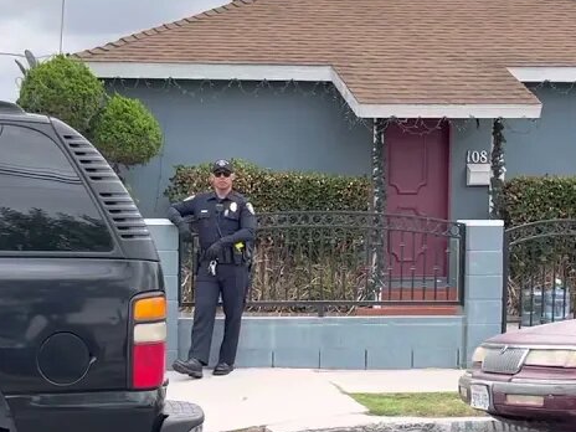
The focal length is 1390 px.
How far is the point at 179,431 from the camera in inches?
210

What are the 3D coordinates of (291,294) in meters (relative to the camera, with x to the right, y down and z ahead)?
(0.03, 0.72, 12.81)

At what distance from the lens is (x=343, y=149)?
709 inches

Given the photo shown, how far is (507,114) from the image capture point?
666 inches

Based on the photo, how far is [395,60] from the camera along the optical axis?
59.1 ft

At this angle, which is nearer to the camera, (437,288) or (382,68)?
(437,288)

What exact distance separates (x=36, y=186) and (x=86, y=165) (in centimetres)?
24

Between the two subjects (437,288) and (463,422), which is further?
(437,288)

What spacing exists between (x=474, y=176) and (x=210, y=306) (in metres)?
6.66

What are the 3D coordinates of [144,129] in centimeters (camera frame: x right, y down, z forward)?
(-166, -100, 1616)

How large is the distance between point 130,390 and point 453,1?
53.4ft

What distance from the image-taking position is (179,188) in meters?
17.1

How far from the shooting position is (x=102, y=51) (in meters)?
17.4

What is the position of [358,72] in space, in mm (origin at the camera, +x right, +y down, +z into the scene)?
(848, -1759, 17474)

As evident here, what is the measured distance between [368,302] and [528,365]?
431 cm

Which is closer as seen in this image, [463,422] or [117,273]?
[117,273]

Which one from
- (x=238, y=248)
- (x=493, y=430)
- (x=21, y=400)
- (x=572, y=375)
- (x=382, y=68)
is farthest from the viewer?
(x=382, y=68)

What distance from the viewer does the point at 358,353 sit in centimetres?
1277

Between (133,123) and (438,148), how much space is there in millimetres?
4107

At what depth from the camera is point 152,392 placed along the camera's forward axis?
16.9 feet

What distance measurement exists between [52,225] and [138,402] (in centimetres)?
74

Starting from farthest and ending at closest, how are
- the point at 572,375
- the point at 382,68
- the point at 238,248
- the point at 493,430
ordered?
1. the point at 382,68
2. the point at 238,248
3. the point at 493,430
4. the point at 572,375

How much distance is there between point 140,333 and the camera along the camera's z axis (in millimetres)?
5131
